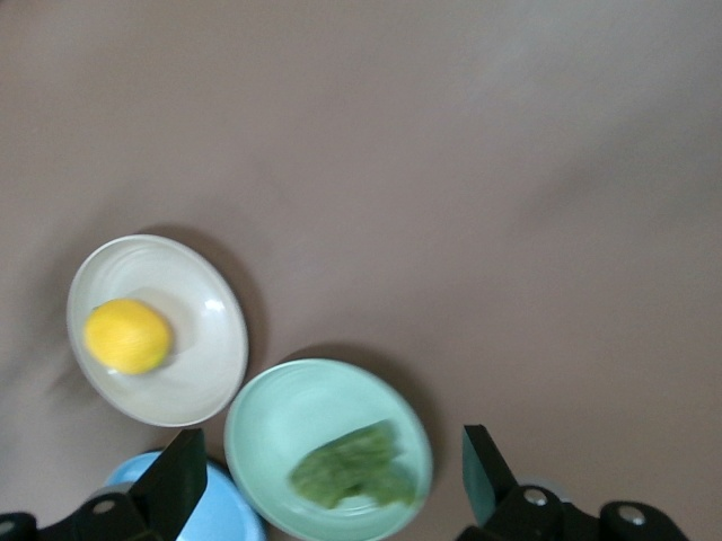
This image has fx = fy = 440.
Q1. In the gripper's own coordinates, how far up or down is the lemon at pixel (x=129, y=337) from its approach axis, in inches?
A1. down by 1.1 in

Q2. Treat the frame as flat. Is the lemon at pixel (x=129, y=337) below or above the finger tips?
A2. above

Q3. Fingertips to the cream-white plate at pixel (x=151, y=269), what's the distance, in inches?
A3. 12.8 in

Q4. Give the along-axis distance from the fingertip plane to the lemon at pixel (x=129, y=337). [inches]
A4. 9.4 in

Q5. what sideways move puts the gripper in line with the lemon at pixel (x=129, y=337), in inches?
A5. left by 8.1 in

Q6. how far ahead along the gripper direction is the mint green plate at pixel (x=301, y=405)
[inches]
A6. 9.2 in

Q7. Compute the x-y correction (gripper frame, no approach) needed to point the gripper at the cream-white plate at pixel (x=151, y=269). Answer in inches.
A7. left by 7.5 in, up by 1.3 in

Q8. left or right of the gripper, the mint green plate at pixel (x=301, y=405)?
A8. left

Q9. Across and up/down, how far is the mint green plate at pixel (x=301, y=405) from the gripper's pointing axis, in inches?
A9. left by 1.8 in, down by 3.6 in

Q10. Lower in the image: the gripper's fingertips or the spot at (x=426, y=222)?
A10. the gripper's fingertips

